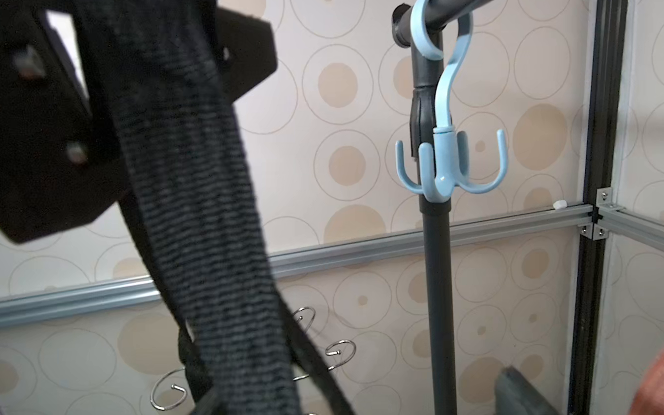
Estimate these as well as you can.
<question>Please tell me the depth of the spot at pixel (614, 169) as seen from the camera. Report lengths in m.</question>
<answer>0.52 metres.</answer>
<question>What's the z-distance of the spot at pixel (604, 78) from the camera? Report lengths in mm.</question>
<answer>482 millimetres.</answer>
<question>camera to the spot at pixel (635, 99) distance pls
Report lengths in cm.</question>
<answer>46 centimetres.</answer>
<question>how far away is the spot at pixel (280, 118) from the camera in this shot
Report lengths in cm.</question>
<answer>49 centimetres.</answer>
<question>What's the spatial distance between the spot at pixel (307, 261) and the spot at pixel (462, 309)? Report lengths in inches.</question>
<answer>12 inches.</answer>
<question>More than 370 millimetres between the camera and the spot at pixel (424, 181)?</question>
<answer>No.</answer>
